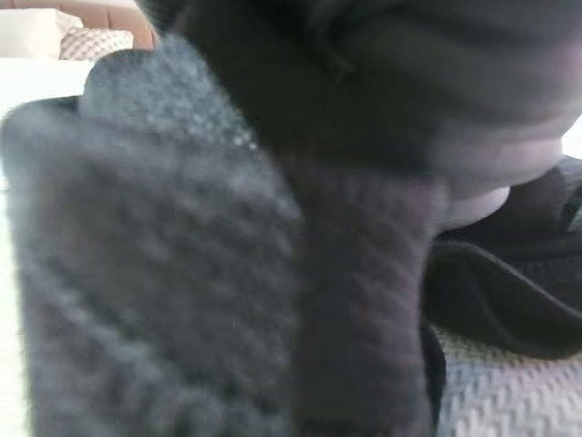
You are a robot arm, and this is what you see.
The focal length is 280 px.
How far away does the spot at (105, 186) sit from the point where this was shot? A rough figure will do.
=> 7 centimetres
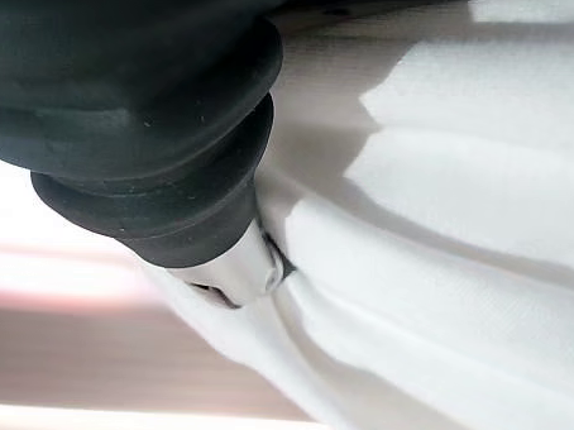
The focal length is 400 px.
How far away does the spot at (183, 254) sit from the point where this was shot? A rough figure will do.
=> 8 centimetres
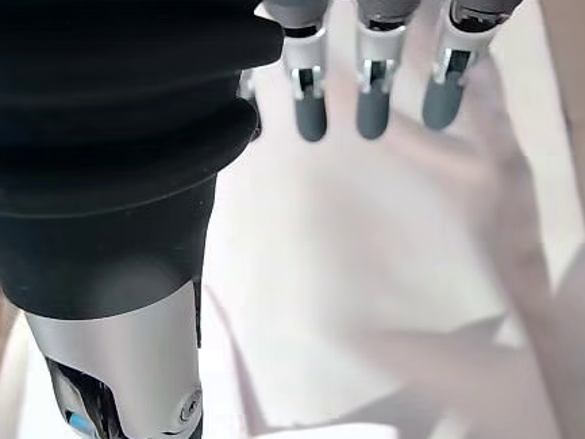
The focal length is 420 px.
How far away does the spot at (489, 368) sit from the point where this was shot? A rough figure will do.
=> 27 centimetres
